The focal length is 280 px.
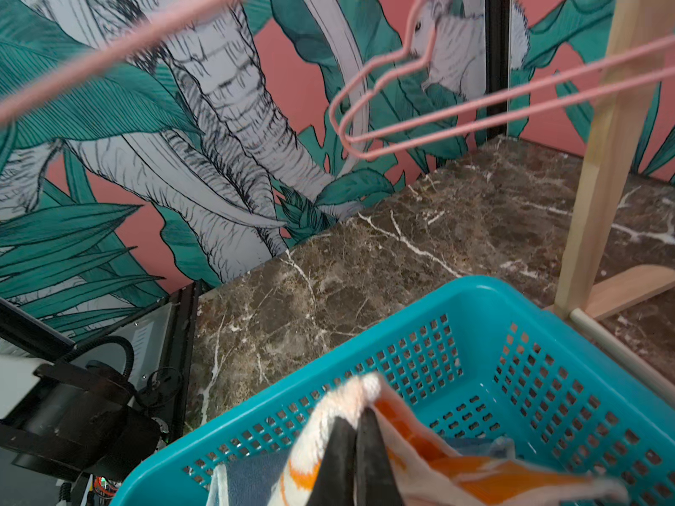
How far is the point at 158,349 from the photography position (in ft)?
1.63

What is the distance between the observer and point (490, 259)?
381 mm

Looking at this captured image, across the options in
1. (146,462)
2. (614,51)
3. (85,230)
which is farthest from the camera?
(85,230)

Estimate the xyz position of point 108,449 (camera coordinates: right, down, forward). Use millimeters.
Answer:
(-232, 187, 295)

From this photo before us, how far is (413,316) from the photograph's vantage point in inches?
9.25

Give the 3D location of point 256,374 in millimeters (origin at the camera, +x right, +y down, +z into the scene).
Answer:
(-108, 153, 384)

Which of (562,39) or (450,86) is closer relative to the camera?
(562,39)

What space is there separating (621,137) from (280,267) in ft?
1.56

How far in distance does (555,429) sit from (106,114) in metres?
0.64

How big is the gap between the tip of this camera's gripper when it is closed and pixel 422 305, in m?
0.16

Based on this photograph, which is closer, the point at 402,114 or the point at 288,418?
the point at 288,418

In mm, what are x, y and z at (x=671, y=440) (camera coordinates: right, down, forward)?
(169, 88, 132)

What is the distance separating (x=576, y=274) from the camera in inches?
9.32

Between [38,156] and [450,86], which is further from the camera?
[450,86]

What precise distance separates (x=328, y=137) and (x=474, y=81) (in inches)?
12.96

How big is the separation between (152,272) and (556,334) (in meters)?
0.65

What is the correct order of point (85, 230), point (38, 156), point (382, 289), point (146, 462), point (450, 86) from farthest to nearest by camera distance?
point (450, 86) → point (85, 230) → point (38, 156) → point (382, 289) → point (146, 462)

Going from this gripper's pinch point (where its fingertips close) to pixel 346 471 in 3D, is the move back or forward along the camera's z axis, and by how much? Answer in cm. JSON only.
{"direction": "back", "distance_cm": 2.8}

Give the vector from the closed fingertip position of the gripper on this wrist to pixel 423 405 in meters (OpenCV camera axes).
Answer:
(0.081, 0.089, 0.181)

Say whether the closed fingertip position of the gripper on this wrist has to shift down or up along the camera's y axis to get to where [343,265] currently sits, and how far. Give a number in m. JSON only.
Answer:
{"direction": "up", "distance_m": 0.032}

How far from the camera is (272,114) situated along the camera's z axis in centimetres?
49.8

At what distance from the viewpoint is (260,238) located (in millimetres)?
603

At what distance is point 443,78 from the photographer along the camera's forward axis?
557 mm

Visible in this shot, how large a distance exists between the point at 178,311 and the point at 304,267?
10.37 inches

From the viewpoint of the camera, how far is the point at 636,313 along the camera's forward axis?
27.0 cm

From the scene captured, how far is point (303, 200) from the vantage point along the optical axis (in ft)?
1.93

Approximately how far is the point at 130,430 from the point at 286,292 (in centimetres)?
24.8
